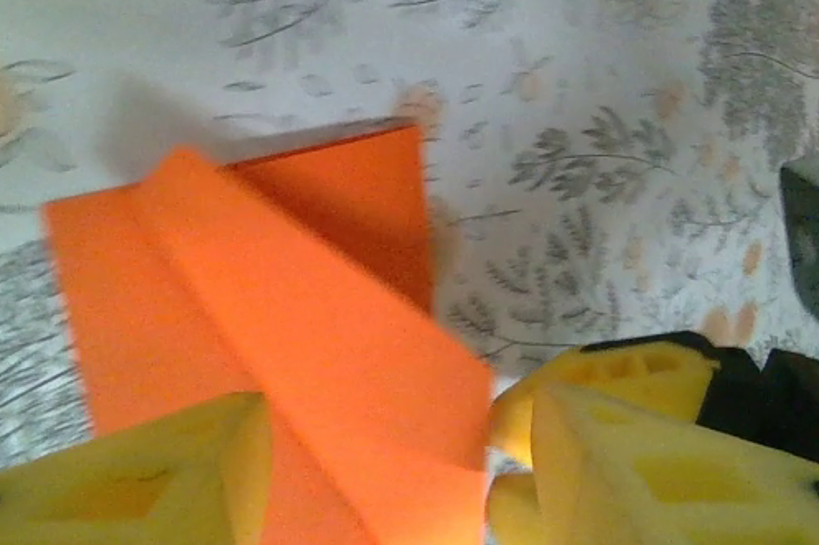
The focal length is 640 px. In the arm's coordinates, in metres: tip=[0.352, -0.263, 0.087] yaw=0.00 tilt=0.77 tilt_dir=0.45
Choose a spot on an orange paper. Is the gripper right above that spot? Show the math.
Orange paper: pixel (269, 298)
Spot straight below the gripper: (208, 310)
Error right in the image ≈ 0.012 m
Error up in the image ≈ 0.002 m
Image right, in the arm's axes = (cos(yaw), sin(yaw)) = (cos(0.00), sin(0.00)) = (1.000, 0.000)
Image up, in the arm's axes = (-sin(yaw), cos(yaw)) = (0.000, 1.000)
Move = error right × image right + error up × image up = 0.012 × (1.000, 0.000) + 0.002 × (0.000, 1.000) = (0.012, 0.002) m
Goal = tip + move = (0.352, -0.263) + (0.012, 0.002) = (0.364, -0.261) m
Length of the move = √(0.012² + 0.002²) = 0.012 m
Lined up (within 0.02 m)? 0.012 < 0.02, so yes
